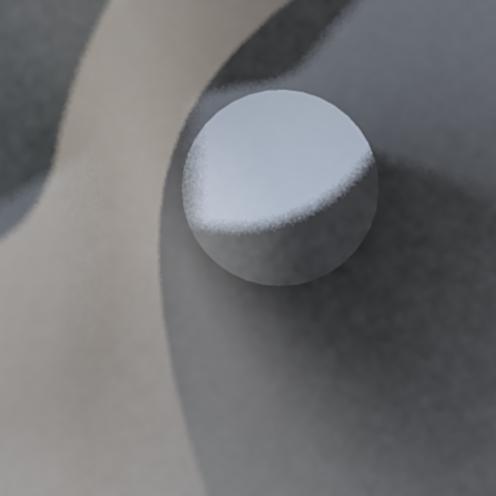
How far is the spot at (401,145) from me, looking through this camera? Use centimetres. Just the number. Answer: 8.7
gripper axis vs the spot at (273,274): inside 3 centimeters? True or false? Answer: true
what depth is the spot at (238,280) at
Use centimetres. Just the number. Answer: 10.7
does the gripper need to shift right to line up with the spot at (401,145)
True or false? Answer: true
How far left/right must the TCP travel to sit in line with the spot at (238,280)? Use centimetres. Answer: left 0.6
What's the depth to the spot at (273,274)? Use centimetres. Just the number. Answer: 11.0
